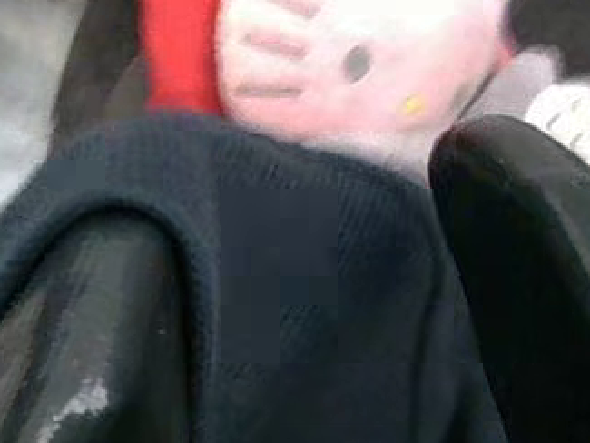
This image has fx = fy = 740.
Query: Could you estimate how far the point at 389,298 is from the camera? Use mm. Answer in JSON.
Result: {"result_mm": 108}
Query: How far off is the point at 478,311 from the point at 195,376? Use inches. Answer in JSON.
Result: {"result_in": 1.4}
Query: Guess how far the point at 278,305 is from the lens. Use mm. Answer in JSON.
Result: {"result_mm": 97}
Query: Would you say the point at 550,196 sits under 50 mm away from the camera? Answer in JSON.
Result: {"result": false}
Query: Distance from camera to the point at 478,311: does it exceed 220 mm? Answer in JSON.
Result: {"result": false}
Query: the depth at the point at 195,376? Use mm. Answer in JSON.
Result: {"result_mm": 74}
